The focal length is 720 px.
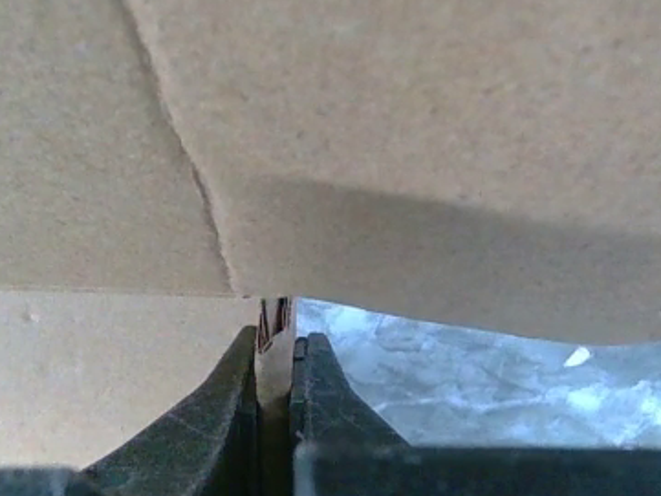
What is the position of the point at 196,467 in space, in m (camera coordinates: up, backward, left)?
(-0.024, -0.077, 0.014)

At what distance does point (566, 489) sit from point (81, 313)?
0.143 metres

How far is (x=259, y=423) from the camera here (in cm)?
10.0

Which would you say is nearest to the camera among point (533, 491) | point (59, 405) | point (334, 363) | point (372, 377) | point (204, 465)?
point (533, 491)

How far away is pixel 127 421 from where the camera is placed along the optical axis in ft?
0.552

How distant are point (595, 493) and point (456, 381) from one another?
0.593 feet

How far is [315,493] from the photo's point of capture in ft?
0.116

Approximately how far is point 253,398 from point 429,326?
0.383ft

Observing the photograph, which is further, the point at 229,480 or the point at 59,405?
the point at 59,405

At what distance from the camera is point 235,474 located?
80 millimetres

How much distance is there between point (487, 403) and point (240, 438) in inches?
5.33

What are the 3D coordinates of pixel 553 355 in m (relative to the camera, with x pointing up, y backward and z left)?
(-0.031, -0.205, -0.063)

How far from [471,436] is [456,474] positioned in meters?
0.187

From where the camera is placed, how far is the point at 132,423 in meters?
0.168

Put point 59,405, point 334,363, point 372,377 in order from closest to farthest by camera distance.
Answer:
1. point 334,363
2. point 59,405
3. point 372,377

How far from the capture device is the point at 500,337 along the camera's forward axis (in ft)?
0.684

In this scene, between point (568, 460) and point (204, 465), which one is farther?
point (204, 465)

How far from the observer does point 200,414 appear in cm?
9.4

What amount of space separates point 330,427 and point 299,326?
134 mm

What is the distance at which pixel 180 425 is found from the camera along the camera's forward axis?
0.091m

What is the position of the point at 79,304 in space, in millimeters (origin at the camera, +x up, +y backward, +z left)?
(-13, -162, 57)

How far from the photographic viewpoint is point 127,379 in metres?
0.165

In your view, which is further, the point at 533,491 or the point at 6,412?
the point at 6,412
